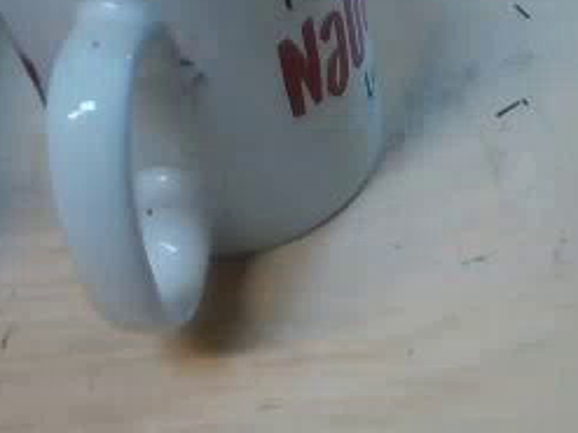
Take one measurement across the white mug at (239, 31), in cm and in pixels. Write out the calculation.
True span: about 7.7 cm
Endpoints: (27, 70), (363, 10)
Span in pixels = sqrt((363 - 27)^2 + (70 - 10)^2) = 341 px
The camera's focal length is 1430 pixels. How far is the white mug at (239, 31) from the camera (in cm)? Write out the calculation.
Depth = focal length * true span / span in pixels = 1430 * 7.7 / 341 = 32.3 cm
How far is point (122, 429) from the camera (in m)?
0.333
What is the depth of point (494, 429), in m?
0.328
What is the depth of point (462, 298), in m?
0.350
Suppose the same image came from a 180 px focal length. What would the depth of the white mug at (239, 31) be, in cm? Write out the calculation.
Depth = focal length * true span / span in pixels = 180 * 7.7 / 341 = 4.1 cm
